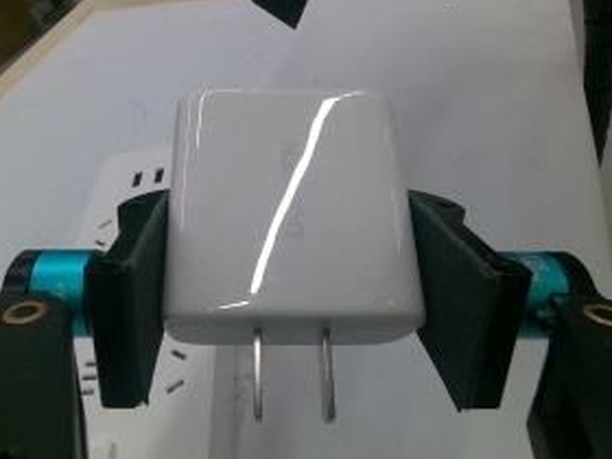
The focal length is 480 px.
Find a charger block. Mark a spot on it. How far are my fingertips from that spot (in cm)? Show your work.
Where the fingertips would meet: pixel (283, 254), depth ≈ 11.4 cm
Charger block: pixel (291, 261), depth ≈ 7.4 cm
Ahead = object depth - fingertip depth = 7.4 - 11.4 = -4.0 cm
Right of the fingertips ≈ -0.2 cm
Down from the fingertips ≈ -0.1 cm
Distance = √(ahead² + right² + down²) = √((-4.0)² + (-0.2)² + (-0.1)²) = 4.0 cm
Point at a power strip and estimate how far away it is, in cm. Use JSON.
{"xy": [160, 442], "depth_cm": 17.4}
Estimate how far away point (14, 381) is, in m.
0.047
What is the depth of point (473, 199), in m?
0.249
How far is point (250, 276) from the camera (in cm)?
7.4
